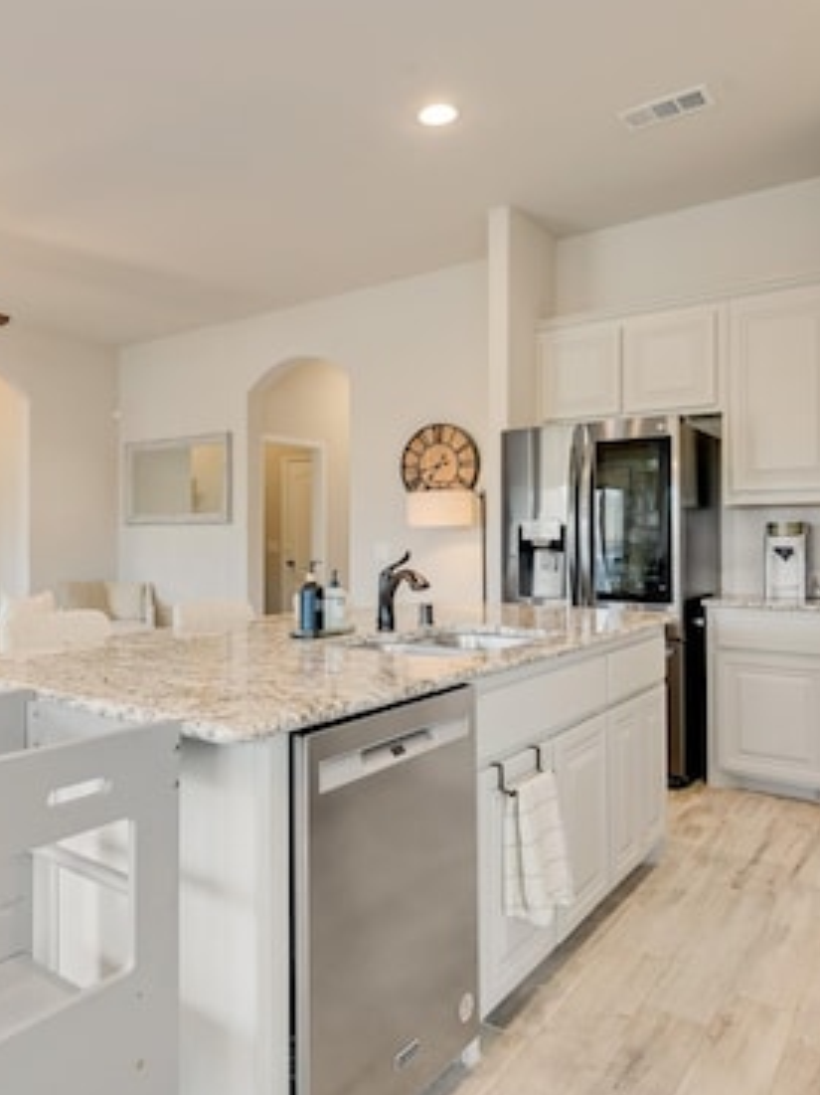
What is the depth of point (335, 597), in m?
2.551
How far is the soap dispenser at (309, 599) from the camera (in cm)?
244.5
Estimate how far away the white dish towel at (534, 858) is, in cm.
195.2
